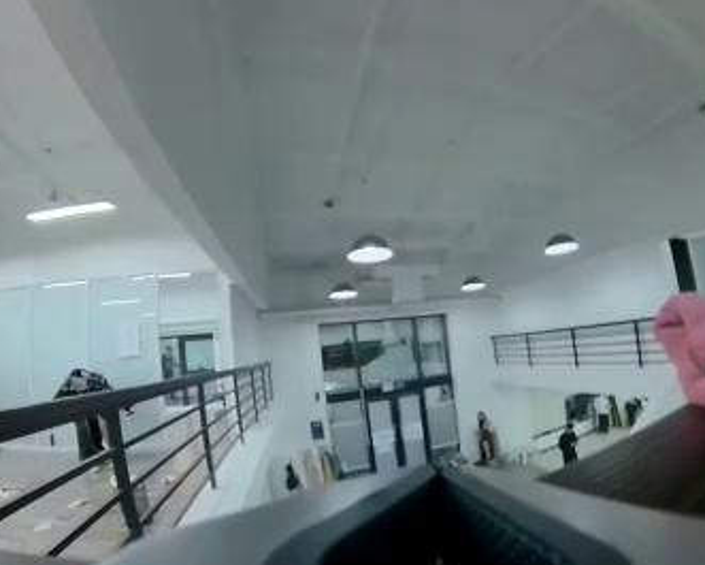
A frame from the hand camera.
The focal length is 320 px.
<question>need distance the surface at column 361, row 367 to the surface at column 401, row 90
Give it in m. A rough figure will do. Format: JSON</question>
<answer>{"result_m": 6.0}</answer>
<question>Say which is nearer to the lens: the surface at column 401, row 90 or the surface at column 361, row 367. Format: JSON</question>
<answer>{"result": "surface at column 401, row 90"}</answer>
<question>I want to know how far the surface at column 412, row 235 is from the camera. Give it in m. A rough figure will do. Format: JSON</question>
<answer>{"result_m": 6.3}</answer>
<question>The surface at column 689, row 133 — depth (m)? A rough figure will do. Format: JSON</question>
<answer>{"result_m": 2.5}</answer>
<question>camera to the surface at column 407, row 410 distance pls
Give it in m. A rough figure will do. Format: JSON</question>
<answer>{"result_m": 7.5}</answer>
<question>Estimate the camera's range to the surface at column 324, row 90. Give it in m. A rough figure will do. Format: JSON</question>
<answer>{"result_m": 3.0}</answer>
